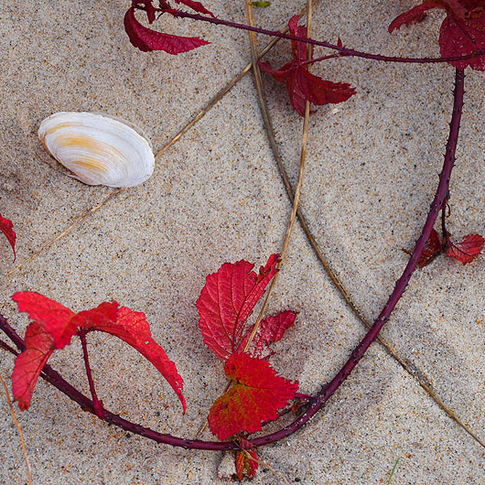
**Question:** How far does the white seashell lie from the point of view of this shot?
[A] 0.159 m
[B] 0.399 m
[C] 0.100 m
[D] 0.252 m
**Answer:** [B]

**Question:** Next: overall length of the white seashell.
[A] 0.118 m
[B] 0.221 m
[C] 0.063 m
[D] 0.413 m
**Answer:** [C]

